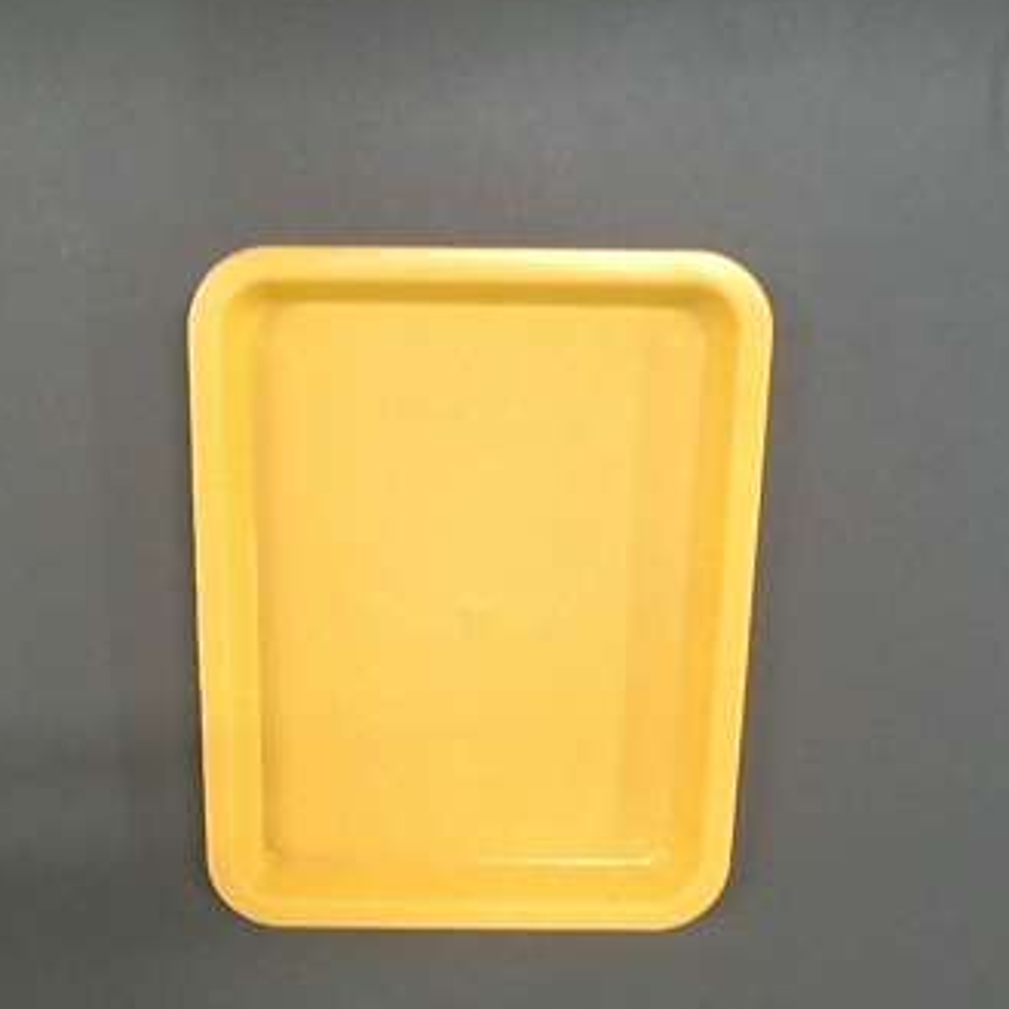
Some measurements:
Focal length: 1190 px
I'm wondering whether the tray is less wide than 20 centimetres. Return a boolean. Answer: False
